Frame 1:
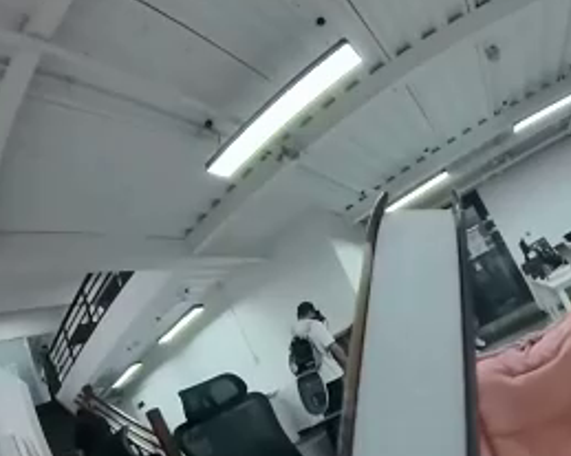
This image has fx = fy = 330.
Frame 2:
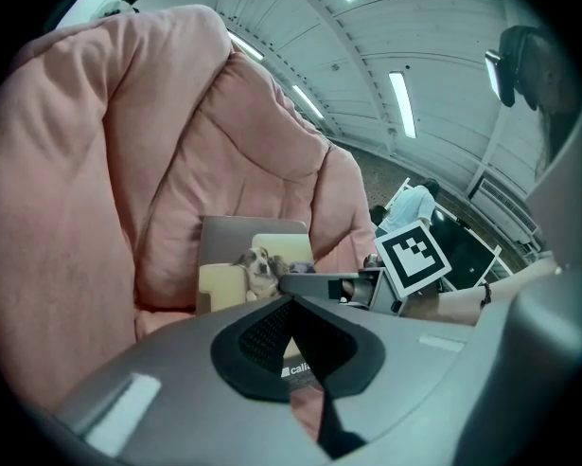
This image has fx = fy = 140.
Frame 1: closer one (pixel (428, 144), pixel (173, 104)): pixel (173, 104)
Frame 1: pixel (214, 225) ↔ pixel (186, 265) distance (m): 0.62
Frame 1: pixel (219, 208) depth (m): 3.61
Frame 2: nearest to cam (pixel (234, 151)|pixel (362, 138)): pixel (234, 151)
